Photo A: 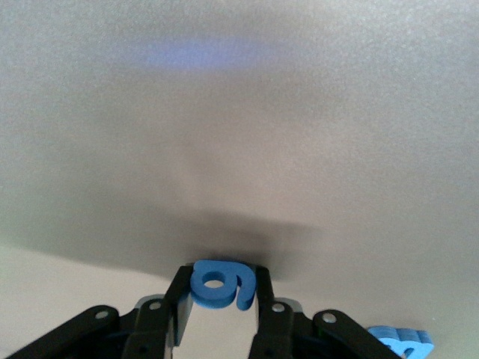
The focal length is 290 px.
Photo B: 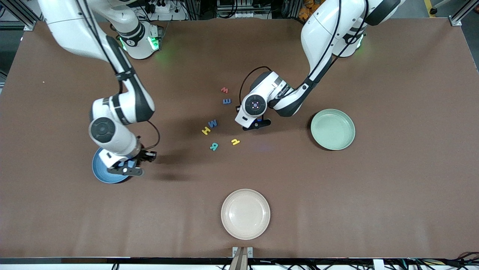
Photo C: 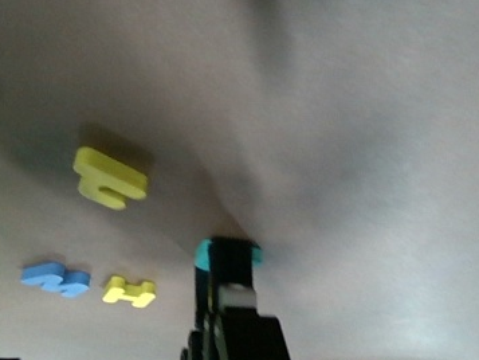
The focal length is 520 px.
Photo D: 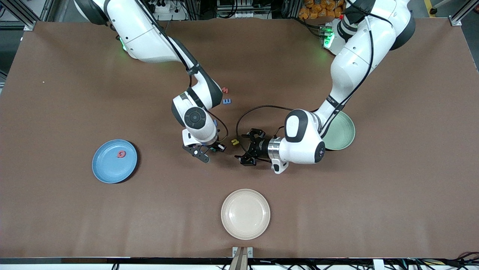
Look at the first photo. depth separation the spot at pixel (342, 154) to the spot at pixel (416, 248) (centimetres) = 2.4
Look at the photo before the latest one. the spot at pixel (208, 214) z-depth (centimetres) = 24.8
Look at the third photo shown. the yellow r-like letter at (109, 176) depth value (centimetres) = 20.3
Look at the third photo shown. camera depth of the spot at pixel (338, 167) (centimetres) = 21.1
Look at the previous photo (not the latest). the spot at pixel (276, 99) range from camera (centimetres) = 17.5
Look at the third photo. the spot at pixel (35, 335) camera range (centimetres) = 46.0
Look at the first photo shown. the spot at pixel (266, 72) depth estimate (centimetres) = 9.9
